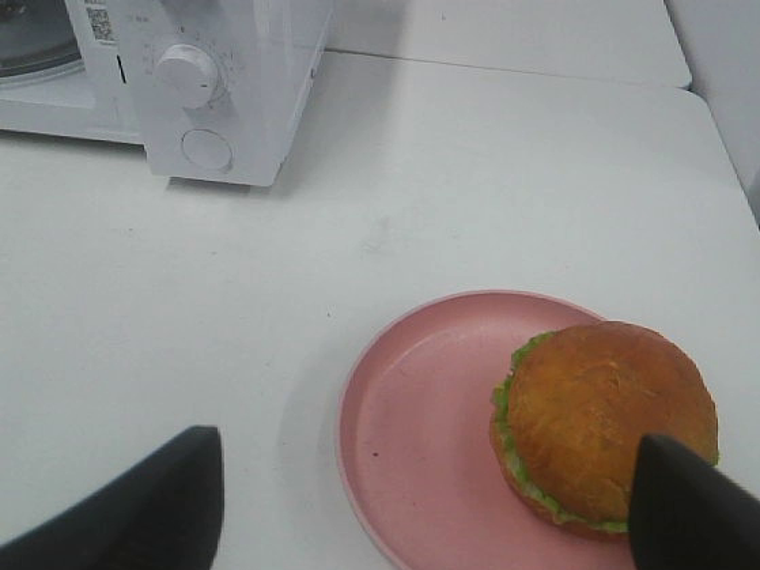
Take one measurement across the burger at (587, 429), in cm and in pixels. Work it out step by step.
Real size ~ 10.7 cm
Edge pixels: (513, 486), (686, 354)
Size in the image = sqrt((686 - 513)**2 + (486 - 354)**2) = 218 px
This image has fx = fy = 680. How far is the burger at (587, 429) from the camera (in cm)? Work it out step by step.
Depth = focal length * real size / size in the image = 680 * 10.7 / 218 = 33.4 cm
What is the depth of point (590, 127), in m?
0.63
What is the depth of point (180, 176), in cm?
51.3
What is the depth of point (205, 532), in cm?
10.5
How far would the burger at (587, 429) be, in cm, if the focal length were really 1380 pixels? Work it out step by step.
Depth = focal length * real size / size in the image = 1380 * 10.7 / 218 = 67.7 cm
